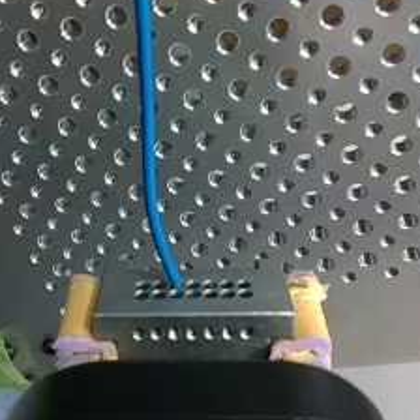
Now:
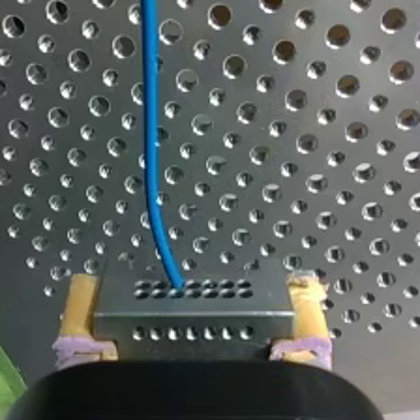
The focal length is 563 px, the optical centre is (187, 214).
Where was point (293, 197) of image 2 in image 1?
[272, 137]
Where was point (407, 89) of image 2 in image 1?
[395, 20]
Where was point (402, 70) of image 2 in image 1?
[390, 0]
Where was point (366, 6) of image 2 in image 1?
out of view
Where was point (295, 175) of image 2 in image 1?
[274, 112]
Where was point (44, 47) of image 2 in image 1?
out of view
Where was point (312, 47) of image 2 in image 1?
out of view
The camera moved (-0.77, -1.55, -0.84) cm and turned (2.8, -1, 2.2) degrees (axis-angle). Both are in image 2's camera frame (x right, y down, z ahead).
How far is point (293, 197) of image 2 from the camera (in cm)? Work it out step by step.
Same point in image 1: (272, 137)
Lens distortion: small
Corrected for the turn = (272, 137) rotated by (-2.8, 1, -2.2) degrees = (279, 161)
Shift in y = 161 - 197 = -36 px
Pixels from centre = 161 - 214 = -53 px
Depth = (focal length · move down - pixels from centre · move ahead) / shift = (563 · (-1.55) - (-53) · (-0.84)) / (-36) = (-872.65 - 44.52) / (-36) = -917.17 / (-36) = 25.5 cm
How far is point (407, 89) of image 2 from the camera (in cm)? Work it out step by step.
Same point in image 1: (395, 20)
Lens distortion: small
Corrected for the turn = (395, 20) rotated by (-2.8, 1, -2.2) degrees = (396, 41)
Shift in y = 41 - 89 = -48 px
Pixels from centre = 41 - 214 = -173 px
Depth = (focal length · move down - pixels from centre · move ahead) / shift = (563 · (-1.55) - (-173) · (-0.84)) / (-48) = (-872.65 - 145.32) / (-48) = -1017.97 / (-48) = 21.2 cm
